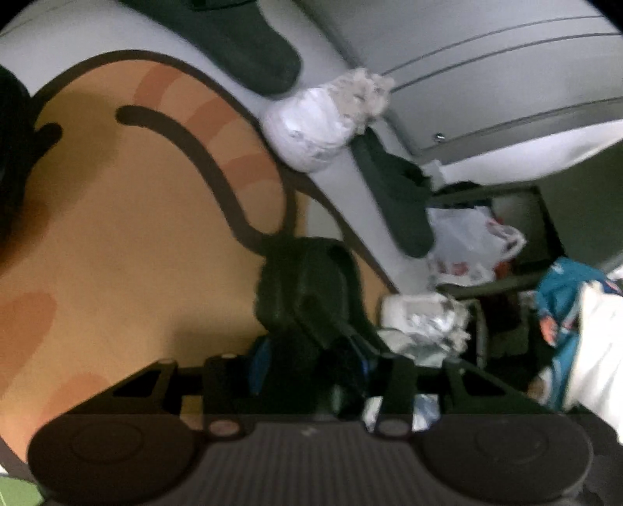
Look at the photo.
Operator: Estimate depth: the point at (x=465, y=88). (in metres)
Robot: 0.57
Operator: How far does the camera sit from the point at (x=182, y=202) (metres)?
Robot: 0.21
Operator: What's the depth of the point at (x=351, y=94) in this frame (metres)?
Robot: 0.33
